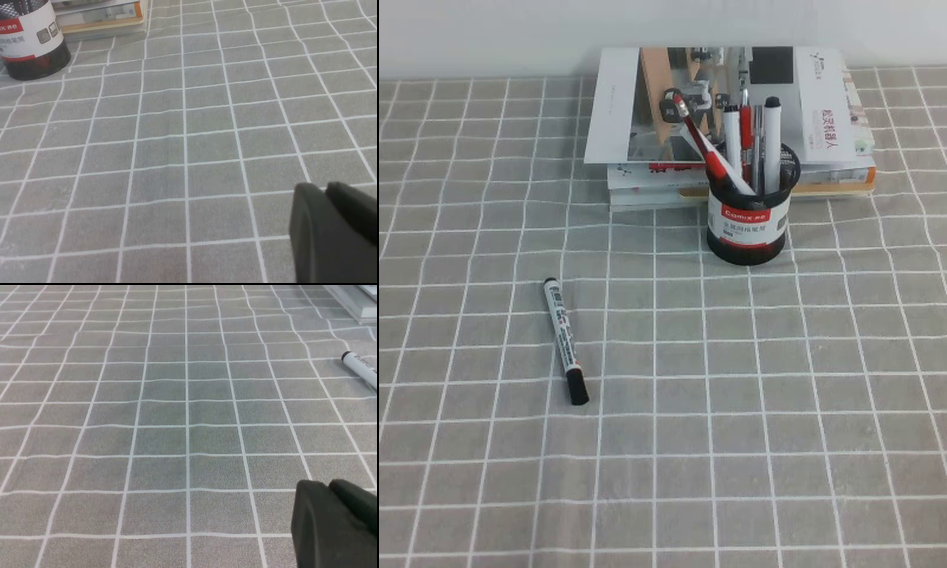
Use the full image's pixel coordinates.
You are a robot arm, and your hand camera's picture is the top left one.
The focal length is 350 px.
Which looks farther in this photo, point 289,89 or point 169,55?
point 169,55

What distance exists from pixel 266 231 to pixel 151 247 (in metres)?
0.082

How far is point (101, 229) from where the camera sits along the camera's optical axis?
0.271 meters

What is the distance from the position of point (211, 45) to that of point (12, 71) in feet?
0.833

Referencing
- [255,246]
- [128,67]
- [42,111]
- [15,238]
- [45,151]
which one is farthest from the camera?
[128,67]

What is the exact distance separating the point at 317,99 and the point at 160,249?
0.214 meters

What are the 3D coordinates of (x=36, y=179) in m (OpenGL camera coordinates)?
(-0.131, -0.031, -0.321)

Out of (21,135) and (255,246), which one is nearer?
(255,246)

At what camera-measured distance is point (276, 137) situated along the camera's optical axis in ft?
1.052

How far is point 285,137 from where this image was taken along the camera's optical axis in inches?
12.57

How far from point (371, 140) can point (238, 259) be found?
0.159m

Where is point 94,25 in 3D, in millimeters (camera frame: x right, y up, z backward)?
(-125, 169, -504)

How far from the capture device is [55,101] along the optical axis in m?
0.411

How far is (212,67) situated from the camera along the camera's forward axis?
42.0 centimetres

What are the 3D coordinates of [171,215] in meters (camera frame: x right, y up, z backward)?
(-0.009, -0.053, -0.273)

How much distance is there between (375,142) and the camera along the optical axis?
0.300 metres

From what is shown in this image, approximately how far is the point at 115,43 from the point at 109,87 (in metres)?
0.109

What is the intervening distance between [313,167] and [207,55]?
0.212 metres

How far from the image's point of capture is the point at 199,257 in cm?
24.4

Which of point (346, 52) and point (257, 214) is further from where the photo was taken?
point (346, 52)

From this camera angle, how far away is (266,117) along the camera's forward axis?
0.343m

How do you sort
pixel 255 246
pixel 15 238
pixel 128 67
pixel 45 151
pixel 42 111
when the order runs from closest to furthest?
pixel 255 246
pixel 15 238
pixel 45 151
pixel 42 111
pixel 128 67

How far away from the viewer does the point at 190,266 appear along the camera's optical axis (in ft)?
0.788
